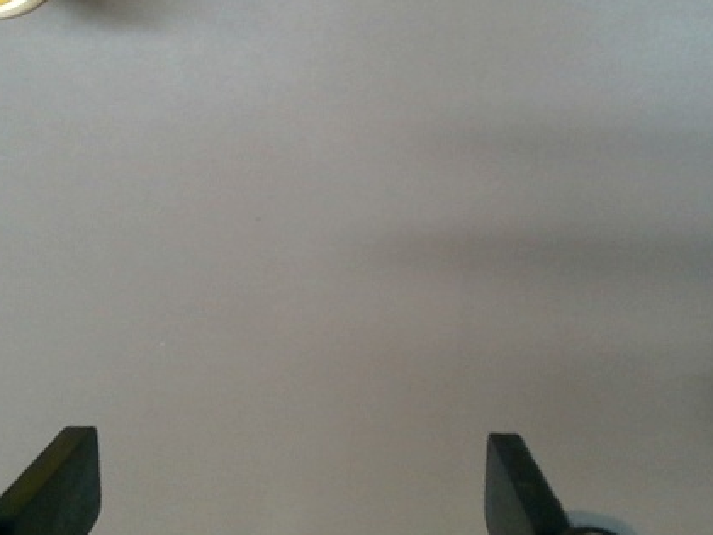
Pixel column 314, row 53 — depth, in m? Pixel column 314, row 53 sits about 0.551 meters away.
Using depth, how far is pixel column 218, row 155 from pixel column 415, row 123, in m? Roughly 0.176 meters.
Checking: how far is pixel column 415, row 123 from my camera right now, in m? I'd say 0.568 meters.
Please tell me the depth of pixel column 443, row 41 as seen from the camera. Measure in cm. It's 54.8 centimeters away.
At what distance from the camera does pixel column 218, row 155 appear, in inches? Close to 22.7 inches.
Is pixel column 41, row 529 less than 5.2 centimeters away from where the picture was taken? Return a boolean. false
